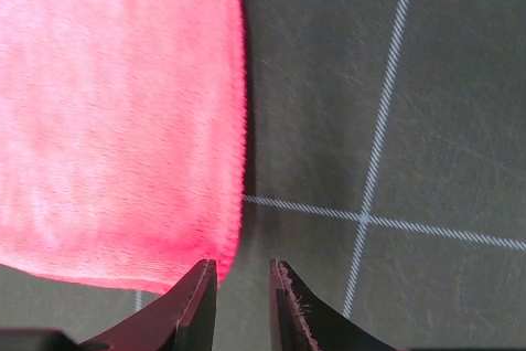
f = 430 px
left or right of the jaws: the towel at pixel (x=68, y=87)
left
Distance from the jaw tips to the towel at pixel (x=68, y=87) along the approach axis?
97 mm
